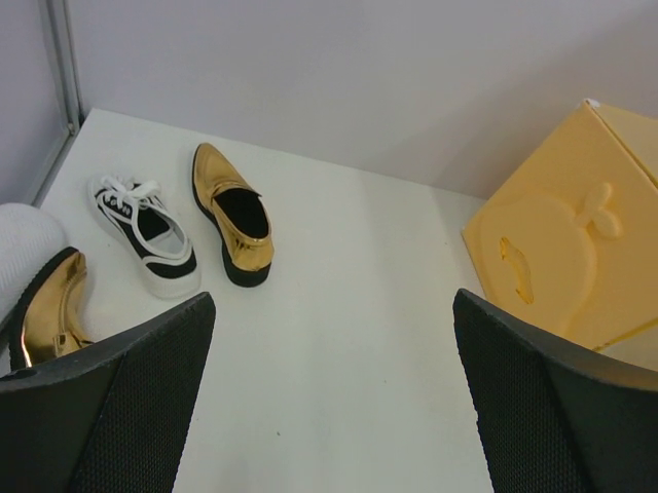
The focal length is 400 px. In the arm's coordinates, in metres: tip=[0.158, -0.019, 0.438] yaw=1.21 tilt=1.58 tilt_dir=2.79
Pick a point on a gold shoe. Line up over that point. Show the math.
Gold shoe: at (46, 333)
Where the gripper would land: (206, 491)
Offset right in the picture: about -0.204 m
Offset up in the picture: about 0.126 m
Picture right, in the arm's axes = (cos(yaw), sin(yaw)) = (cos(1.21), sin(1.21)) = (0.353, 0.936)
Picture up, in the arm's axes = (-sin(yaw), cos(yaw)) = (-0.936, 0.353)
Move = offset right * picture right + offset up * picture up = -0.204 * (0.353, 0.936) + 0.126 * (-0.936, 0.353) = (-0.190, -0.146) m
Goal = tip + move = (0.158, -0.019) + (-0.190, -0.146) = (-0.032, -0.165) m
Length of the move = sqrt((-0.190)^2 + (-0.146)^2) = 0.240 m
Lined up before moving (within 0.02 m)? 0.240 >= 0.02, so no
